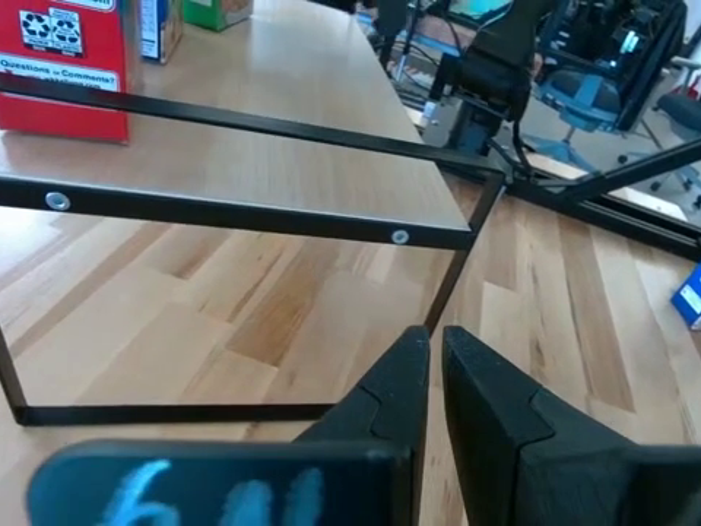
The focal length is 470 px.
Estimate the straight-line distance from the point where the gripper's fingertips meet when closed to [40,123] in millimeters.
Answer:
175

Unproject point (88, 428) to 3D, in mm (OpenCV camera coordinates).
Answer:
(-136, 87, 259)

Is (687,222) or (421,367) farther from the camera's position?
(687,222)

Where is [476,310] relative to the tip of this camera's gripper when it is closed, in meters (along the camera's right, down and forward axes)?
(0.089, 0.021, 0.295)

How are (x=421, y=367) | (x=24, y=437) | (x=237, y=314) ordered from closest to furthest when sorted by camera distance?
(x=421, y=367), (x=24, y=437), (x=237, y=314)

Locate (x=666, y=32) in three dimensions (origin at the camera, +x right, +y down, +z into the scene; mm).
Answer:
(1522, -1111, 2129)

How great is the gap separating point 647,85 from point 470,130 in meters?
2.400

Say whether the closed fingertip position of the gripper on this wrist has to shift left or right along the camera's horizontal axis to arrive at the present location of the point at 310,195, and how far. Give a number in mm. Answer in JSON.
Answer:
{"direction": "left", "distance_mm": 38}

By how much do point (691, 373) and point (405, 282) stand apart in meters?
0.273

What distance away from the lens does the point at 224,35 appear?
0.340m

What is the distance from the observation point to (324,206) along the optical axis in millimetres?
200

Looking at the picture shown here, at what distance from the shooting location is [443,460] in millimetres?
284

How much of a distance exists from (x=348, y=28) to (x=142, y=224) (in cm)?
25.8

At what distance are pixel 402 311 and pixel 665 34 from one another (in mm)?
2563

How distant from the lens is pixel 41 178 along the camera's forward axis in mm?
173

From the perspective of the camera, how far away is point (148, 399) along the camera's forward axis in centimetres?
27.9

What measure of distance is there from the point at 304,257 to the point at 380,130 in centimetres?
16.0

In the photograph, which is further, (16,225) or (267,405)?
(16,225)

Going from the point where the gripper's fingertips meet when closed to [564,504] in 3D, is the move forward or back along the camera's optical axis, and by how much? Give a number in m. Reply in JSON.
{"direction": "back", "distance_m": 0.061}

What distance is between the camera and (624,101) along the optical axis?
96.96 inches

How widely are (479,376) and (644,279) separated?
533mm

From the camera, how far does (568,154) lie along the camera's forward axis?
9.458 ft

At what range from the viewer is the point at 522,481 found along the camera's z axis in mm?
57

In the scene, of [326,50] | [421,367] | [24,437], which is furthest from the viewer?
[326,50]

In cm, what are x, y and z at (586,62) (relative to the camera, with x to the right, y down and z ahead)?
(81.7, -69.8, 156.5)

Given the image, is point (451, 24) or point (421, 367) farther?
point (451, 24)

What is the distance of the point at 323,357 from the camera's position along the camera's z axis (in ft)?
1.081
